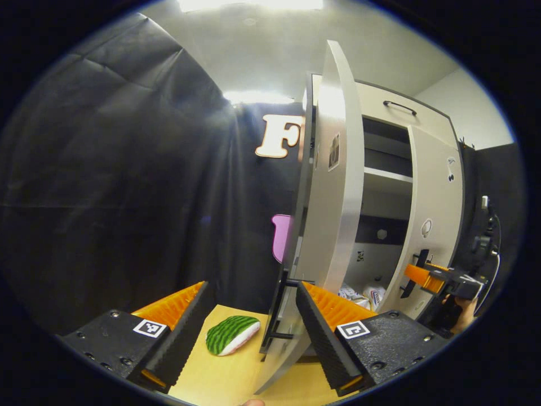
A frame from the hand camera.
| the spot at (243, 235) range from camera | 859 mm |
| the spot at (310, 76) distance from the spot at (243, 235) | 798 mm |
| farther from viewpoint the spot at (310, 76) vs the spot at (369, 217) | the spot at (369, 217) |
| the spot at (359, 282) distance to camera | 598 mm |
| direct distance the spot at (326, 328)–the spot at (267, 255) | 803 mm |
